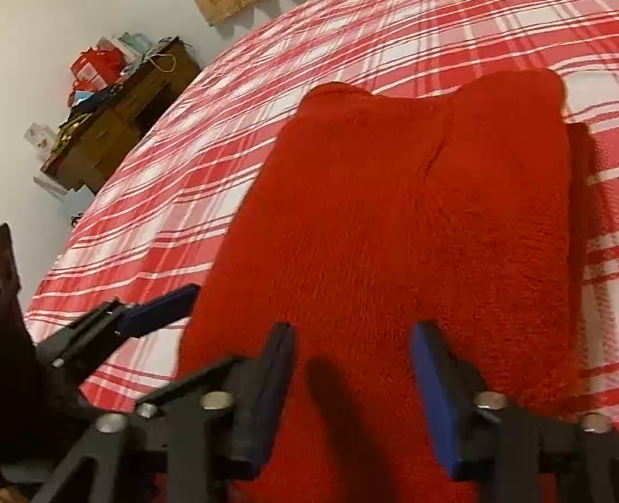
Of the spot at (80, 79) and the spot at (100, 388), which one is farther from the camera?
The spot at (80, 79)
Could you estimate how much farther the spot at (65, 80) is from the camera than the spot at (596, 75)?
172.9 cm
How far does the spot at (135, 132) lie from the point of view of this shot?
193.2 cm
